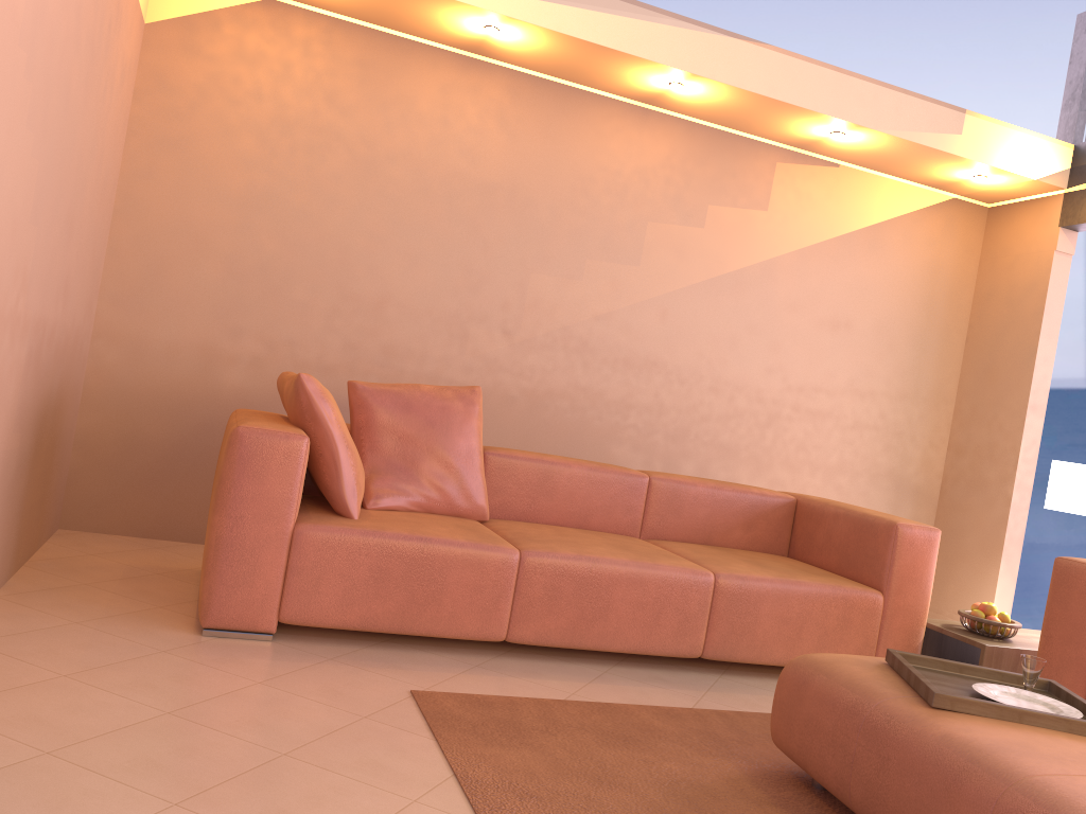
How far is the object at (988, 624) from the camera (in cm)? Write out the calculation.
Endpoints: (957, 612), (1021, 626)
Physical size: about 26.3 cm
Apparent size = sqrt((1021 - 957)^2 + (626 - 612)^2) = 66 px
Focal length: about 940 px
Distance from the camera = focal length * physical size / apparent size = 940 * 26.3 / 66 = 374.6 cm
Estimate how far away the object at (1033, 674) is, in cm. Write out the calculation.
Endpoints: (1032, 654), (1032, 690)
Physical size: about 9.4 cm
Apparent size = 690 - 654 = 36 px
Distance from the camera = focal length * physical size / apparent size = 940 * 9.4 / 36 = 245.4 cm
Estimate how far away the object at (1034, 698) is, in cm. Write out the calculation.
Endpoints: (972, 686), (1082, 713)
Physical size: about 27.3 cm
Apparent size = sqrt((1082 - 972)^2 + (713 - 686)^2) = 113 px
Distance from the camera = focal length * physical size / apparent size = 940 * 27.3 / 113 = 227.1 cm
